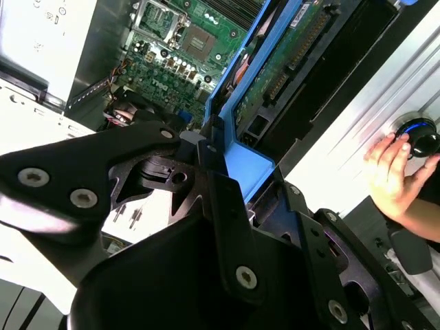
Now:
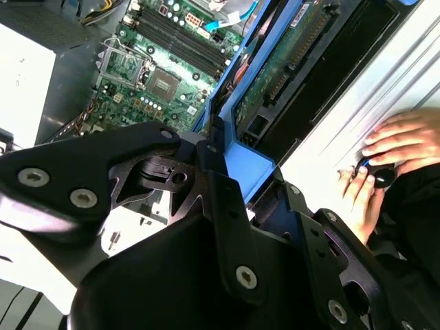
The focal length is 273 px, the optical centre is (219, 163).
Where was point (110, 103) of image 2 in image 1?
[140, 64]
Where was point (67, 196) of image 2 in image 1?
on the gripper
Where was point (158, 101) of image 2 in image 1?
[191, 61]
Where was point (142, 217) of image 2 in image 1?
hidden
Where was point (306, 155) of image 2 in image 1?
[342, 123]
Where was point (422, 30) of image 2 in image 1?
out of view
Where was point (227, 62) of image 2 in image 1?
hidden
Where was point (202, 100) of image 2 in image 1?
hidden
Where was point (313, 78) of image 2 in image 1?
moved
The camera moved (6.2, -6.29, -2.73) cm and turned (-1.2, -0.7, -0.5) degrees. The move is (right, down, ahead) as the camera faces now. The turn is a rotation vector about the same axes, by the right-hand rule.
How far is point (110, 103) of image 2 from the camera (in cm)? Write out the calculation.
In image 1: (140, 64)
Lens distortion: small
With the camera's turn undone = (140, 64) rotated by (1.2, 0.7, 0.5) degrees = (144, 57)
Shift in y = 57 - 103 = -46 px
Pixels from centre = 57 - 163 = -106 px
Depth = (focal length * move down - pixels from centre * move ahead) / shift = (273 * (-6.29) - (-106) * (-2.73)) / (-46) = (-1717.17 - 289.38) / (-46) = -2006.55 / (-46) = 43.6 cm
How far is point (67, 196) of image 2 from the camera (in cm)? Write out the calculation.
In image 1: it moves with the camera, so can't triangulate
Estimated depth ≈ 6.5 cm
